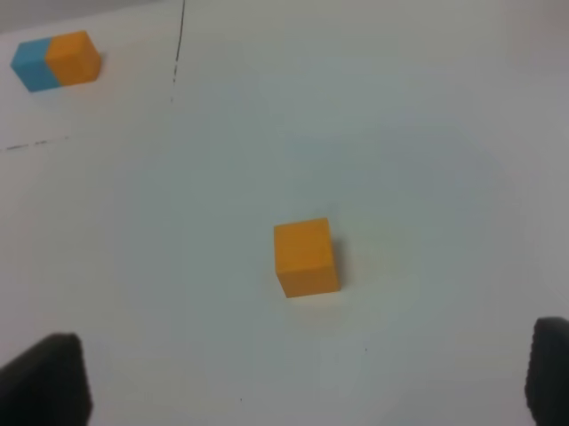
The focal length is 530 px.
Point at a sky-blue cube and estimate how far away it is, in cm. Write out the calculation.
Location: (30, 67)
Edges: (29, 42), (38, 90)
Apparent size = √((38 − 29)² + (90 − 42)²) = 49 px
True size ≈ 4.4 cm
Depth = focal length × true size / apparent size = 530 × 4.4 / 49 = 47.6 cm
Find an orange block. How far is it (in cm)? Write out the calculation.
Location: (305, 266)
Edges: (298, 222), (310, 293)
Apparent size = √((310 − 298)² + (293 − 222)²) = 72 px
True size ≈ 4.6 cm
Depth = focal length × true size / apparent size = 530 × 4.6 / 72 = 33.9 cm
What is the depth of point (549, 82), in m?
0.431
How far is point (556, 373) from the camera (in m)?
0.108
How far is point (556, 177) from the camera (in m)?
0.373
